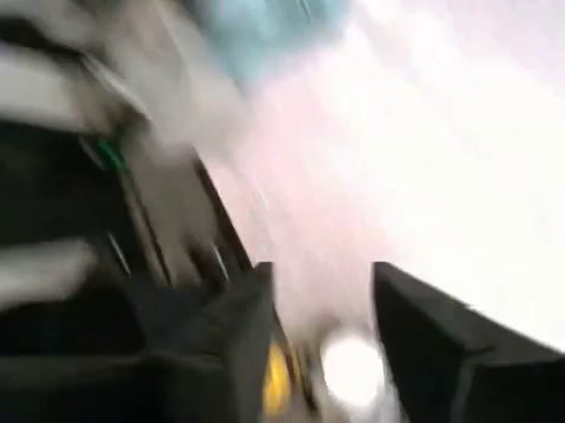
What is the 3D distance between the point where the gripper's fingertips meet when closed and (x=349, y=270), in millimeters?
285

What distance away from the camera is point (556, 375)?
0.042 meters

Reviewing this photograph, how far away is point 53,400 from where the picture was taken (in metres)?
0.037

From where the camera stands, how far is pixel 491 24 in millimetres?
291

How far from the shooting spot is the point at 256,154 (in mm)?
475

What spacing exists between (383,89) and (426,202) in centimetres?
11.3

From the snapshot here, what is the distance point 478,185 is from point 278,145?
0.226 meters

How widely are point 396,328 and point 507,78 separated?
0.275 metres

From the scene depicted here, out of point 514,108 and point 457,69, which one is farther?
point 457,69

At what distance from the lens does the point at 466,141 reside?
1.000 feet

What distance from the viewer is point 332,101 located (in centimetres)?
39.4

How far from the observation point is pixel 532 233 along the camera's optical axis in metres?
0.275

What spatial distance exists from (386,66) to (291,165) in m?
0.146

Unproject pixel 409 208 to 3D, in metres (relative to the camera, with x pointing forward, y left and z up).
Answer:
(0.340, -0.113, 0.003)

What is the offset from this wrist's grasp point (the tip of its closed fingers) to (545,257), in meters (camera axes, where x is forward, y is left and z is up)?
(0.161, -0.177, -0.014)

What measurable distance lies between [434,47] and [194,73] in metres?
0.260

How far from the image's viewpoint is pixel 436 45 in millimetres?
320

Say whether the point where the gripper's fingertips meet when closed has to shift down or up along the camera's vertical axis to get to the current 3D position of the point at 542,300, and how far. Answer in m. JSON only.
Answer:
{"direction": "down", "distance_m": 0.045}

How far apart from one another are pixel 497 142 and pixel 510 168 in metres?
0.022

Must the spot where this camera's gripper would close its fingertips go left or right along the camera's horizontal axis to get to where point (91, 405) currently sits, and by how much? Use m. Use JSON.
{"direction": "left", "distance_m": 0.031}

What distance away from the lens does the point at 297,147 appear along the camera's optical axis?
0.429 m

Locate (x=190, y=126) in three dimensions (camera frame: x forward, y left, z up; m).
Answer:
(0.509, 0.122, 0.113)

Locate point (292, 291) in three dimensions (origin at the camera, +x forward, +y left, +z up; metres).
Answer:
(0.440, -0.012, -0.093)

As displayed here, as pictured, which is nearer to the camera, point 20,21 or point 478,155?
point 478,155

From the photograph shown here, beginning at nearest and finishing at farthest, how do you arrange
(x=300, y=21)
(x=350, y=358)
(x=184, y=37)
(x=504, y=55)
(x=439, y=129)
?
(x=350, y=358) < (x=504, y=55) < (x=439, y=129) < (x=300, y=21) < (x=184, y=37)

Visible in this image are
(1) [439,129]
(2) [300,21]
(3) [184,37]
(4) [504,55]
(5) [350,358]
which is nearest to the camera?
(5) [350,358]

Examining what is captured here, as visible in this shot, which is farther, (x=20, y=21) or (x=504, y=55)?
(x=20, y=21)
